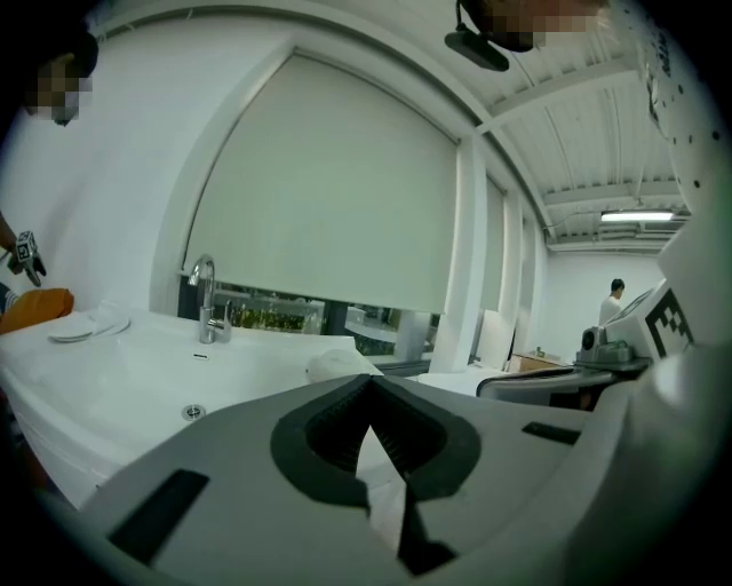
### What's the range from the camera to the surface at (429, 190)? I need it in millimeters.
1060 mm

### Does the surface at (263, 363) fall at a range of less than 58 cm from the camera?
yes

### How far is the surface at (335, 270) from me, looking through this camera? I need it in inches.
32.0 in

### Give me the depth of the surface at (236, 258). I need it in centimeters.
60.5 cm

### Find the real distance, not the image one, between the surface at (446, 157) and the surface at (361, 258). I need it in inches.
46.4 in

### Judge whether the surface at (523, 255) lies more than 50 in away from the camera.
yes

